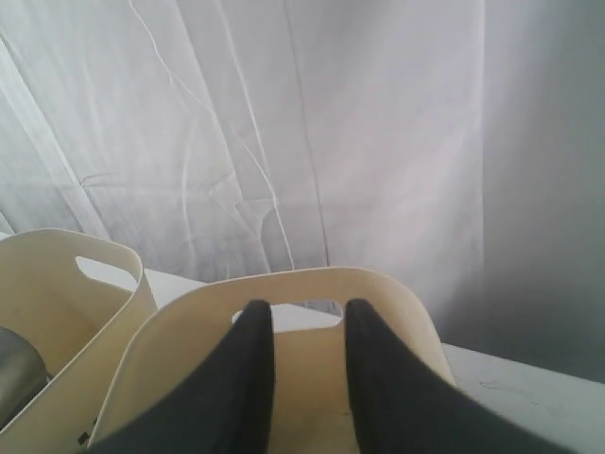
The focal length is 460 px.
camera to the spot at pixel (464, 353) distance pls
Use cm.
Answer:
41.2
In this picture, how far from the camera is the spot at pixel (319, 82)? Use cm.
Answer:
38.4
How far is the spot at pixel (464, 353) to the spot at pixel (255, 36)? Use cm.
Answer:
32.5
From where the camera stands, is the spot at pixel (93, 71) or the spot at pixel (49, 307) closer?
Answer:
spot at pixel (49, 307)
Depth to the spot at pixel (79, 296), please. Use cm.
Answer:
42.0
